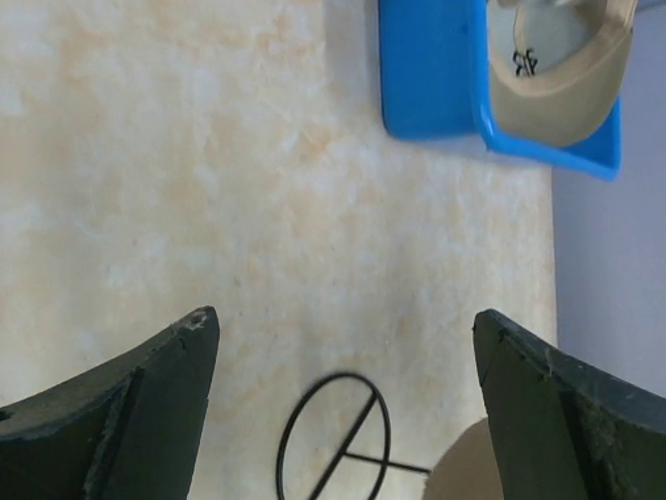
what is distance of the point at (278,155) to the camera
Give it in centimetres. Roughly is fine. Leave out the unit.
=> 42
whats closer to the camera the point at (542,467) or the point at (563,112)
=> point at (542,467)
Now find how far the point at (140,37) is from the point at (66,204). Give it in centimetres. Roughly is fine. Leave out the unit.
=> 12
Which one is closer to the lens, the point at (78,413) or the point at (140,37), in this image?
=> point at (78,413)
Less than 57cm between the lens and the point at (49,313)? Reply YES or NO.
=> YES
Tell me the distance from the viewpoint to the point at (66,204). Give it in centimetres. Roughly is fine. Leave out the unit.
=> 30
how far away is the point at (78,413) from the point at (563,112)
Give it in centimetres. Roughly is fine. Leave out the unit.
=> 64
